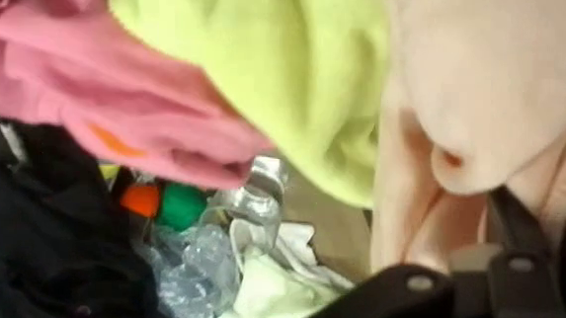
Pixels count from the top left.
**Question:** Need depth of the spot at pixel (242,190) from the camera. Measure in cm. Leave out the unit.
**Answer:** 99.9

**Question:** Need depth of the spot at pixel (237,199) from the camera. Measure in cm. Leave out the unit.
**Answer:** 100.7

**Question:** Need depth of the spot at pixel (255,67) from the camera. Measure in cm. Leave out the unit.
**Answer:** 29.5

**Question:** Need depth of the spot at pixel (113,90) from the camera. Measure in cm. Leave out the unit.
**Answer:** 34.4

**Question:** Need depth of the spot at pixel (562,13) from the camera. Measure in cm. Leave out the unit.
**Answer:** 13.4

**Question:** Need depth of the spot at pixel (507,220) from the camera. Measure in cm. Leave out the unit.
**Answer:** 14.4

